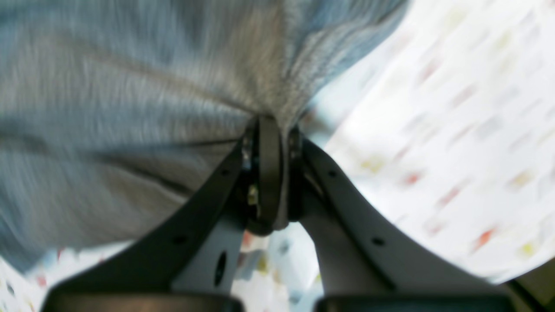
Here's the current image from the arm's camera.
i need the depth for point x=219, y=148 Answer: ~0.13 metres.
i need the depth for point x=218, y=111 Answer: ~0.13 metres.
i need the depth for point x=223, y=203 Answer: ~0.07 metres.
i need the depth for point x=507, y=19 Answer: ~0.14 metres.
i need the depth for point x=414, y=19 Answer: ~0.14 metres.
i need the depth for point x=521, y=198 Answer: ~0.15 metres.
